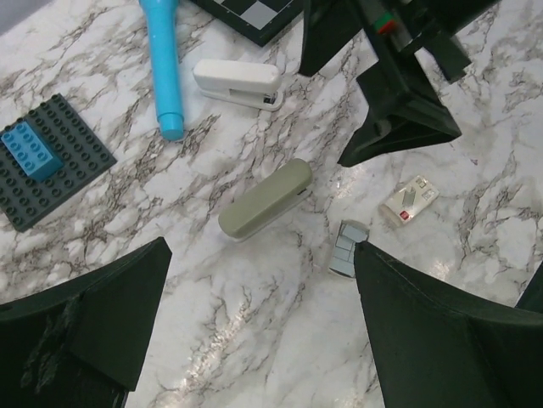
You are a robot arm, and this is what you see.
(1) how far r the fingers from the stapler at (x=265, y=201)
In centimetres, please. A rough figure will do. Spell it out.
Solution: Eighteen centimetres
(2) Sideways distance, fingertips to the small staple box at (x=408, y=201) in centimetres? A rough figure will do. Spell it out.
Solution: Fifteen centimetres right
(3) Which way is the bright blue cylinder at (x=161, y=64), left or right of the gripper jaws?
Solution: Left
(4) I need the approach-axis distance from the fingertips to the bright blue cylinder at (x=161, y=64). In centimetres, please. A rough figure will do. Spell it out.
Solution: Thirty centimetres
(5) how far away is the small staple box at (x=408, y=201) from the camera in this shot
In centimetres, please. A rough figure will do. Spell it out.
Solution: Thirty-four centimetres
